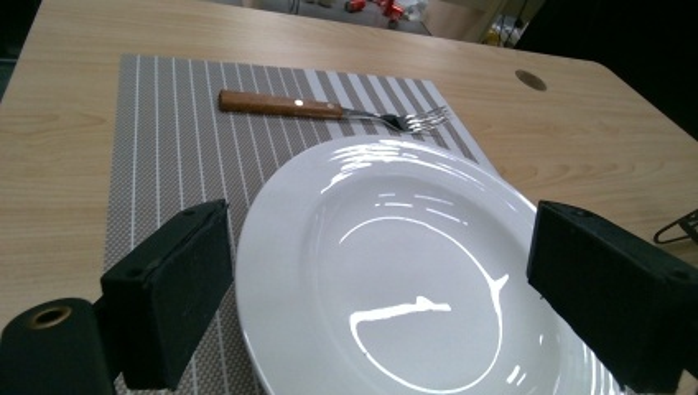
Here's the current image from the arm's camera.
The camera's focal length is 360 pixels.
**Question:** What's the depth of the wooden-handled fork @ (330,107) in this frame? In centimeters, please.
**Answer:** ~29.8 cm

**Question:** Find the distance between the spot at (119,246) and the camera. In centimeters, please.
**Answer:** ~18.5 cm

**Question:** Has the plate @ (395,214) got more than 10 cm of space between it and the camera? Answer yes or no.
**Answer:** yes

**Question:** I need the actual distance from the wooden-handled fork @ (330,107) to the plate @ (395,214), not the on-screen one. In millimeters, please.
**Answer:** ~114 mm

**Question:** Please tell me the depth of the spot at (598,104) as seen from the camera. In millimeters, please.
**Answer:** ~513 mm

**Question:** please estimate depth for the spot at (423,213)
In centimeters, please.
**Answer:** ~24.8 cm

